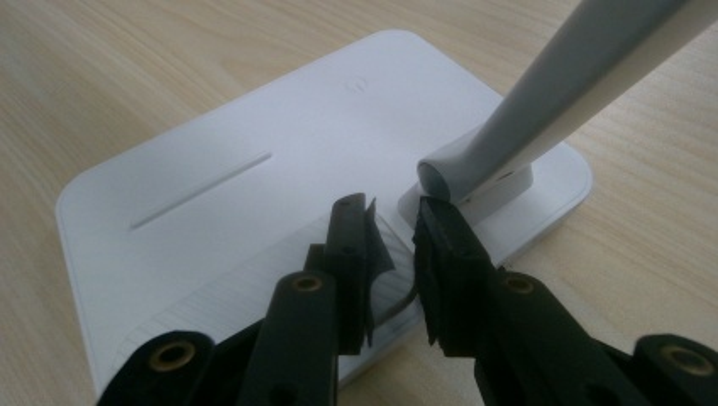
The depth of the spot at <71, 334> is 5.0 in.
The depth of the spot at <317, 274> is 2.9 in.
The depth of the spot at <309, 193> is 5.3 in.
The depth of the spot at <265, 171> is 5.6 in.
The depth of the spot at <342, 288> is 3.0 in.
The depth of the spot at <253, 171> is 5.6 in.
